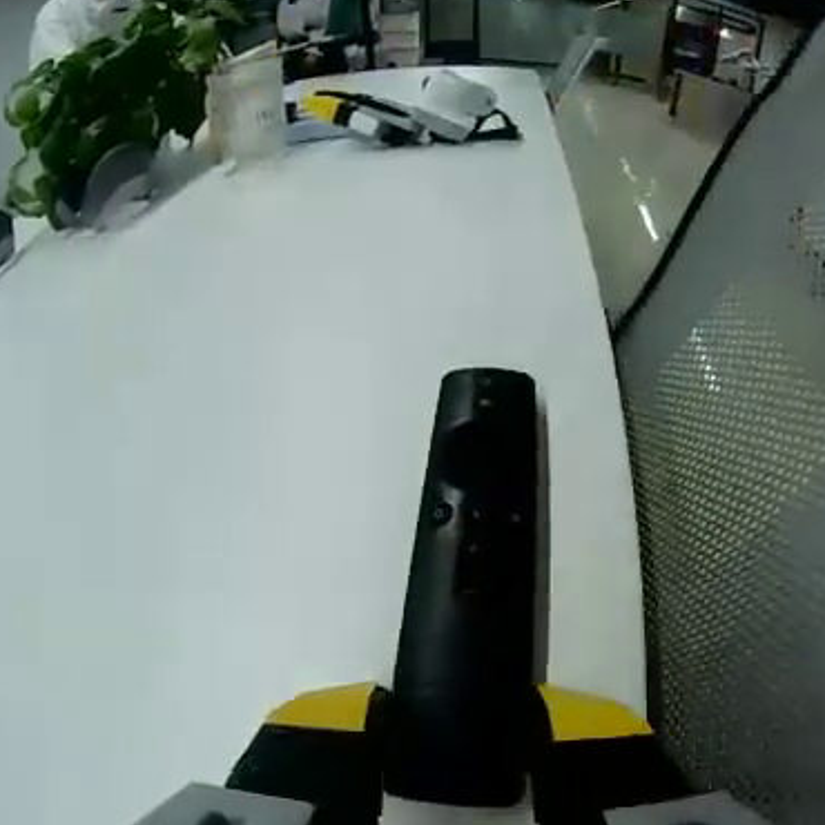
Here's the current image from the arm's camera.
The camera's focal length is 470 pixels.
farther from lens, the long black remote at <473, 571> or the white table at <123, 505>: white table
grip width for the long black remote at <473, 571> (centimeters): 3.5
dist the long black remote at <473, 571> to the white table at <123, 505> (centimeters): 15.2
